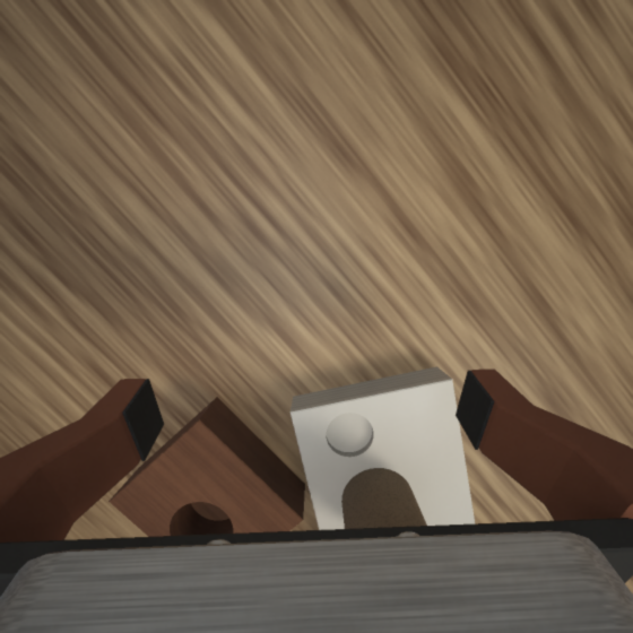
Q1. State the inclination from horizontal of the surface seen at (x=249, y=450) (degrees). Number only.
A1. 90

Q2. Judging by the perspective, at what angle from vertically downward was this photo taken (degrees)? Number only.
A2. 9

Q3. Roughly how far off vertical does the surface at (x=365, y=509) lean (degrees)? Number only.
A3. 0

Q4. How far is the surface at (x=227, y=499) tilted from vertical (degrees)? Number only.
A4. 90

